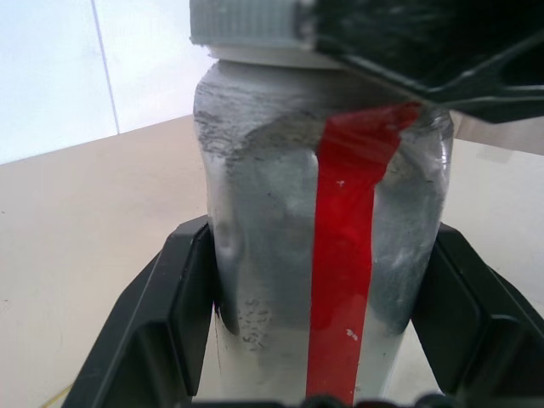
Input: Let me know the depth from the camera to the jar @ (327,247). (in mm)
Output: 62
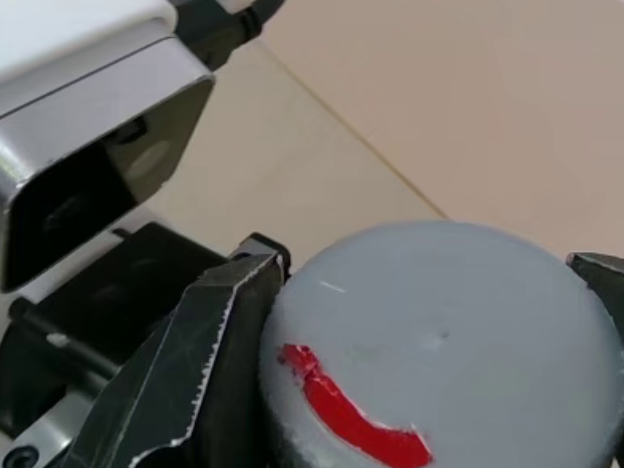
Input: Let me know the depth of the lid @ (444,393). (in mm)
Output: 74
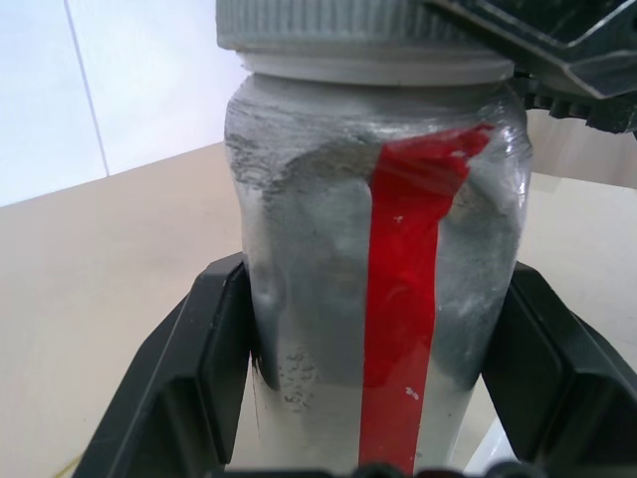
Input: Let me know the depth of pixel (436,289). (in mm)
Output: 62
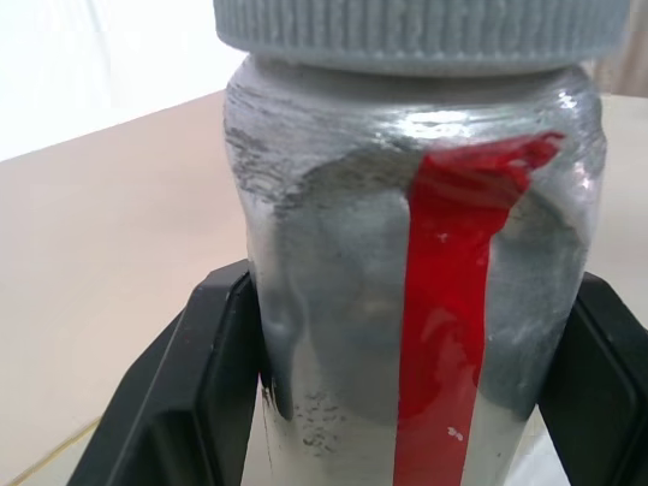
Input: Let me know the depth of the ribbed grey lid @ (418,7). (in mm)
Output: 52
